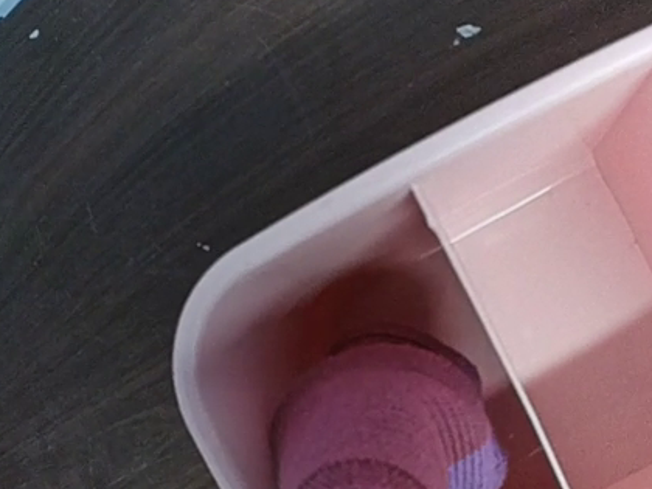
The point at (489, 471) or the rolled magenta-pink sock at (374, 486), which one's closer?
The rolled magenta-pink sock at (374, 486) sits closer.

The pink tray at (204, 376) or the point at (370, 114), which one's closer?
The pink tray at (204, 376) sits closer.

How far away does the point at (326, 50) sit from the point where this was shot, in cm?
It's roughly 18.9cm from the lens.

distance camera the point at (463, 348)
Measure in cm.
Looks like 16.8cm.

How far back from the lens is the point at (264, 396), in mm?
126mm, roughly.

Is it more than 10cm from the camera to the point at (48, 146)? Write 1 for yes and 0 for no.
1

